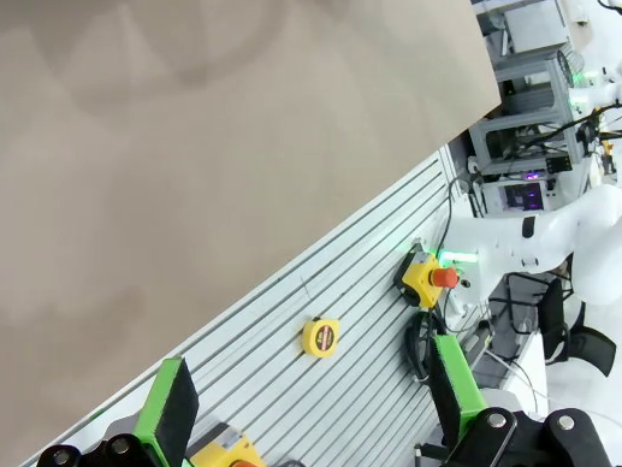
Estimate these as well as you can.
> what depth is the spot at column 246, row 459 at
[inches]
Its depth is about 19.5 inches.
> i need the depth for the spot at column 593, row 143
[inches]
Close to 90.5 inches.
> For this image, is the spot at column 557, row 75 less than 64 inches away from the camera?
No.
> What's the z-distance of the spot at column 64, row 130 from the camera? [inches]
That's 11.7 inches.
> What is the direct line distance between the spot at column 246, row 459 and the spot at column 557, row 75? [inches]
The distance is about 95.2 inches.
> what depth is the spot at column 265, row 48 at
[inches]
It's 17.2 inches away.
